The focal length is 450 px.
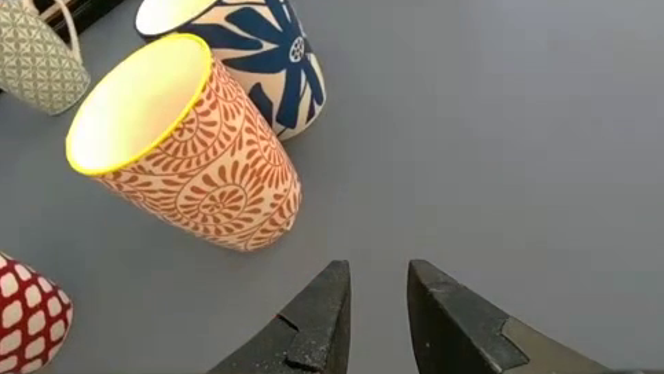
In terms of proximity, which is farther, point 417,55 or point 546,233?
point 417,55

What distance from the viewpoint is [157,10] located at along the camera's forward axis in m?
0.29

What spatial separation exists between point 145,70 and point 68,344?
0.672 feet

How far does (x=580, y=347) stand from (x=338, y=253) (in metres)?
0.13

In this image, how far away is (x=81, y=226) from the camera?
1.264ft

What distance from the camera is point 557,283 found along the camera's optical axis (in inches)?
7.79

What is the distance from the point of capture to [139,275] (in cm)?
32.1

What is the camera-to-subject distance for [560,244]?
0.21 m

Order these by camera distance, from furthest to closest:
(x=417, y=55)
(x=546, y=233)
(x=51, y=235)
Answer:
(x=51, y=235), (x=417, y=55), (x=546, y=233)

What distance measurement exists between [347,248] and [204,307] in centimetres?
10.1

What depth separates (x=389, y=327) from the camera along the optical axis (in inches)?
8.71

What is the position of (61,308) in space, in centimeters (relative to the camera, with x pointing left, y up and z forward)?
(19.5, -8.8, 32.2)

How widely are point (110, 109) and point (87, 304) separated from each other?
0.16m

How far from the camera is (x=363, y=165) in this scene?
28.4 centimetres

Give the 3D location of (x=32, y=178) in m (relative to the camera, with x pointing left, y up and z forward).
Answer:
(0.309, 0.009, 0.470)

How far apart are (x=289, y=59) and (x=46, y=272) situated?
0.27 m

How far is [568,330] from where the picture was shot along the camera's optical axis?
0.19m

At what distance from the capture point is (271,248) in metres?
0.28

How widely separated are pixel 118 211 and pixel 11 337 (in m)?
0.12

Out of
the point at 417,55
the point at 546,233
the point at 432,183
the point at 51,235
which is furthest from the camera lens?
the point at 51,235

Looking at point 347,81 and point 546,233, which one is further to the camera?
point 347,81

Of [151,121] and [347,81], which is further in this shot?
[347,81]

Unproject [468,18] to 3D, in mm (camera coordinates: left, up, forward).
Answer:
(-95, 116, 309)
